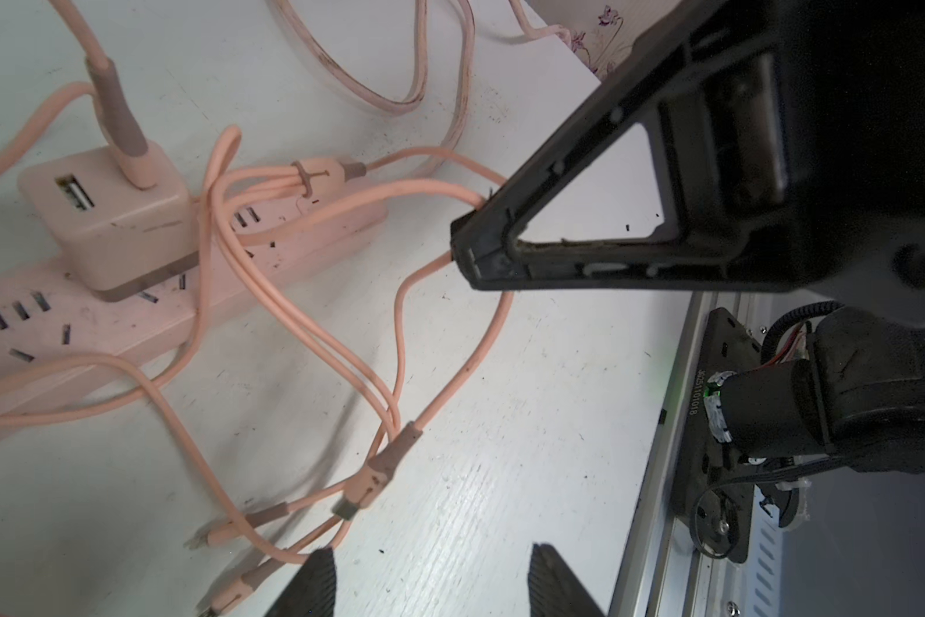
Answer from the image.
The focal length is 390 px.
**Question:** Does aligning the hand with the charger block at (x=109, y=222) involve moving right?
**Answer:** no

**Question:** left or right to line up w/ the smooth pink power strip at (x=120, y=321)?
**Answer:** Confirmed: left.

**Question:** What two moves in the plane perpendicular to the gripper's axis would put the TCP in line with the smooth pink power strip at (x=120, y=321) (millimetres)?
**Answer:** You'd move 124 millimetres to the left and 26 millimetres up.

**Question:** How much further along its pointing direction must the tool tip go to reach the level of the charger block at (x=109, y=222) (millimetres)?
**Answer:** Something like 62 millimetres.

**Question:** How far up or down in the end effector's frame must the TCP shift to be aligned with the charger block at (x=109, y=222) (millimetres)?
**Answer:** In the gripper's own frame, the vertical correction needed to align with the charger block at (x=109, y=222) is 65 millimetres up.

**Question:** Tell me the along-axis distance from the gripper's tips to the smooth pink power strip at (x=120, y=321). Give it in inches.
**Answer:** Approximately 3.1 inches.

